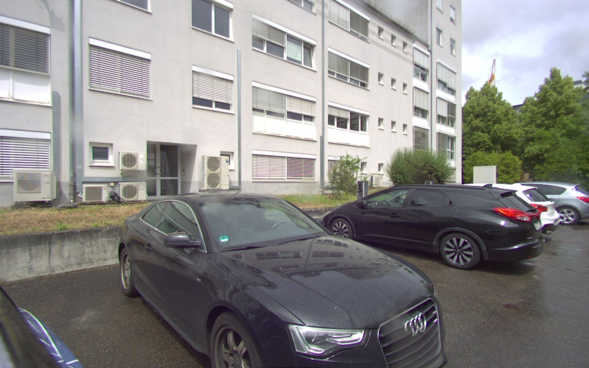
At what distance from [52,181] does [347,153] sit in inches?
564

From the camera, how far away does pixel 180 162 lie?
1342 centimetres

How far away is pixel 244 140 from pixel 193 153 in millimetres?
2322

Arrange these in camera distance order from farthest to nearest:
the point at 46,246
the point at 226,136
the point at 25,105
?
the point at 226,136 > the point at 25,105 > the point at 46,246

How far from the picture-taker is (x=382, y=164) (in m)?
21.5

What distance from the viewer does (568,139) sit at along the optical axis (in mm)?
21900

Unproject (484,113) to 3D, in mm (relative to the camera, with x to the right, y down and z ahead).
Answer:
(23805, -8242, 37427)

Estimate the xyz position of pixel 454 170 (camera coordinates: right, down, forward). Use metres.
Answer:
(8.56, -0.65, 15.90)

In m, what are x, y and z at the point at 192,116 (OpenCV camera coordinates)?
(-3.82, -2.53, 12.05)

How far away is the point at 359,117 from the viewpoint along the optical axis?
19698 mm

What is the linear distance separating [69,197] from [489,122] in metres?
41.4

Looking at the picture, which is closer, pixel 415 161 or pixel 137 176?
pixel 137 176

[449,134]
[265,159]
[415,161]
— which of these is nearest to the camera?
[265,159]

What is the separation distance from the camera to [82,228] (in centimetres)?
531

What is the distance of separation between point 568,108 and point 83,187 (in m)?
44.5

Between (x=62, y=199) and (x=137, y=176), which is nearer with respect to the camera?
(x=62, y=199)

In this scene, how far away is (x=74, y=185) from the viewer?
9.44 metres

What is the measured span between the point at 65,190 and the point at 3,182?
4.60 ft

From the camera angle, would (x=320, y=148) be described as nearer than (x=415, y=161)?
No

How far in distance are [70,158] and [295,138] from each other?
9639 mm

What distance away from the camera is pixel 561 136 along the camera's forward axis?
22.0 m

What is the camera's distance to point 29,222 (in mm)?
5709

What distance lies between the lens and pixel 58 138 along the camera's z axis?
30.1 feet
